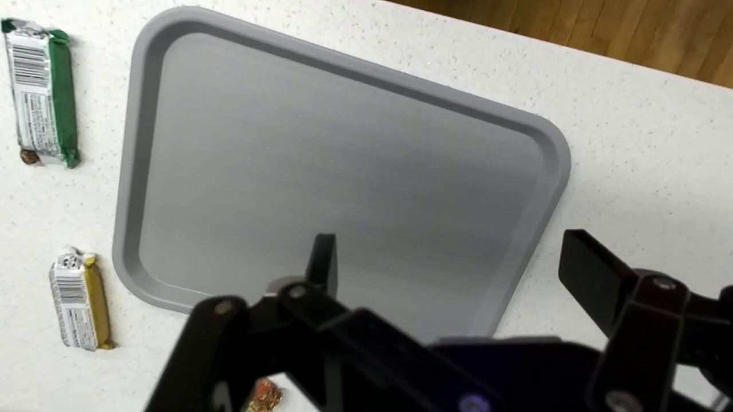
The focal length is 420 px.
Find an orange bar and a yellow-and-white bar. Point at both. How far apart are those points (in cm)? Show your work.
Orange bar: at (265, 395), depth ~ 49.1 cm
Yellow-and-white bar: at (81, 301), depth ~ 43.3 cm
Offset across the image ~ 21.5 cm
Depth offset = 49.1 - 43.3 = 5.8 cm
Total distance = sqrt(offset across the image**2 + depth offset**2) = sqrt(21.5**2 + 5.8**2) = 22.3 cm
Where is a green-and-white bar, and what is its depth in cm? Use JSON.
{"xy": [43, 94], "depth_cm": 36.2}
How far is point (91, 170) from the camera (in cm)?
41.1
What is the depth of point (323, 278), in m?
0.124
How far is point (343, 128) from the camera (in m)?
0.399
